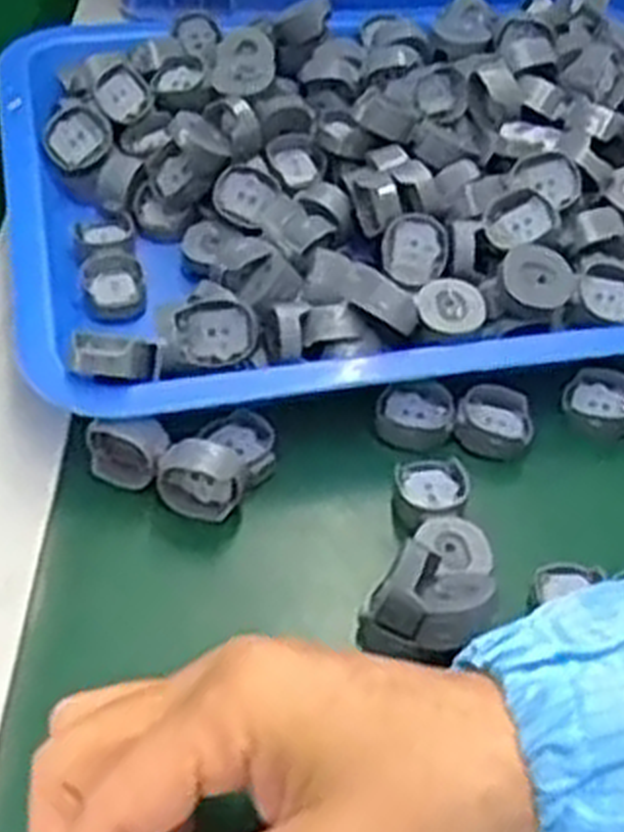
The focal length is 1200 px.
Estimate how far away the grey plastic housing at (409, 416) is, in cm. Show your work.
Edges: (374, 416), (454, 416)
Real span ≈ 3.0 cm
Apparent span = 454 - 374 = 80 px
Distance = focal length * real span / apparent span = 1200 * 3.0 / 80 = 45.0 cm
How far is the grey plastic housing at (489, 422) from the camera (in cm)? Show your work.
Edges: (453, 425), (533, 425)
Real span ≈ 3.0 cm
Apparent span = 533 - 453 = 80 px
Distance = focal length * real span / apparent span = 1200 * 3.0 / 80 = 45.0 cm
